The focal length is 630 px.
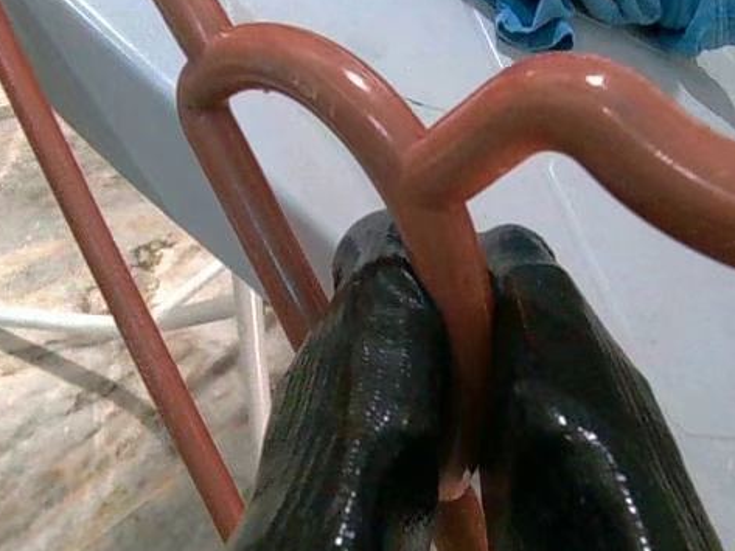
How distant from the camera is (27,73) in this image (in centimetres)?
16.6

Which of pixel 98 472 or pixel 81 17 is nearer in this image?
pixel 81 17

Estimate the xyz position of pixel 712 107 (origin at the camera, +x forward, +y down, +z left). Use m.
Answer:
(0.316, -0.089, -0.183)

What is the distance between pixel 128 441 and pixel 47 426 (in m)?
0.093

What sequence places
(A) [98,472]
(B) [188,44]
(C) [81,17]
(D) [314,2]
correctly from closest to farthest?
1. (B) [188,44]
2. (C) [81,17]
3. (D) [314,2]
4. (A) [98,472]

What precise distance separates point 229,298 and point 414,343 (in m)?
0.590

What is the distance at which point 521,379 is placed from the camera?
6.1 centimetres

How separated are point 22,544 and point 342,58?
2.662 ft

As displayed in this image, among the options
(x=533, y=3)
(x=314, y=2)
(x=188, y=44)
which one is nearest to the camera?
(x=188, y=44)

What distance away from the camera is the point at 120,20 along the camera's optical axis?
161 millimetres

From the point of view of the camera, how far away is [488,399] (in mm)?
68

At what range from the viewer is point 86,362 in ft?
2.768

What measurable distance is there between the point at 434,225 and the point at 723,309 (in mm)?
192

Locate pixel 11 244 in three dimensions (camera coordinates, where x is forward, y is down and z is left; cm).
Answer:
(88.3, -4.3, 47.9)

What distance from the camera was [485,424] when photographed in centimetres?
6.9

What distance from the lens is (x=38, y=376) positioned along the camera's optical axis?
815 mm

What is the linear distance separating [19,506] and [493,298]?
32.17 inches

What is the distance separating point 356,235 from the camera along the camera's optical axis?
0.286ft

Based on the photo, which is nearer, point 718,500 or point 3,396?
point 718,500

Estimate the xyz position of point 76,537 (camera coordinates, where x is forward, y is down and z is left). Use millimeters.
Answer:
(744, 291, 322)

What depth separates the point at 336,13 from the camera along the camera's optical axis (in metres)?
0.205
